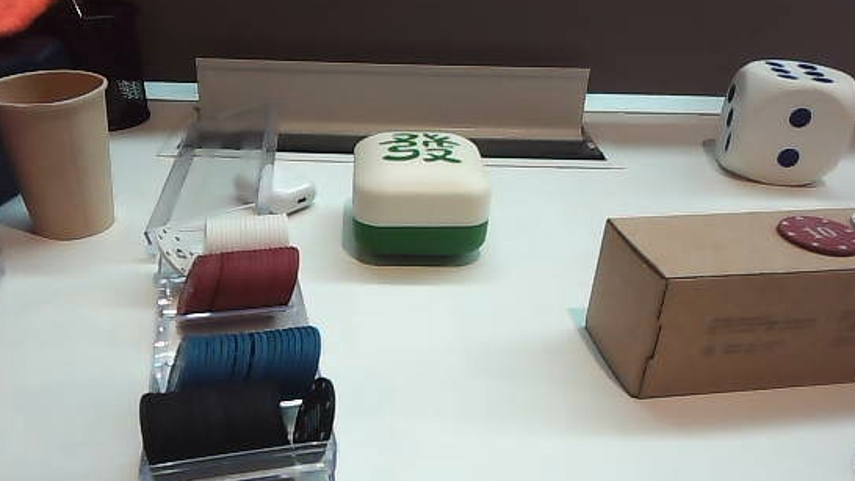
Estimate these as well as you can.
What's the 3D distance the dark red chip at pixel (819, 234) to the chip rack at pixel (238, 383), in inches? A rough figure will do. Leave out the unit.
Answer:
11
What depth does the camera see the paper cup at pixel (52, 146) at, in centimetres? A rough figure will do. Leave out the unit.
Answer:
44
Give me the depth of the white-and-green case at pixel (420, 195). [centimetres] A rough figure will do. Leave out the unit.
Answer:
42
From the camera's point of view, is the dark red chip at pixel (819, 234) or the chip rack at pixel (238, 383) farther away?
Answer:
dark red chip
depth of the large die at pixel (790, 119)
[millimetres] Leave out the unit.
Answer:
549
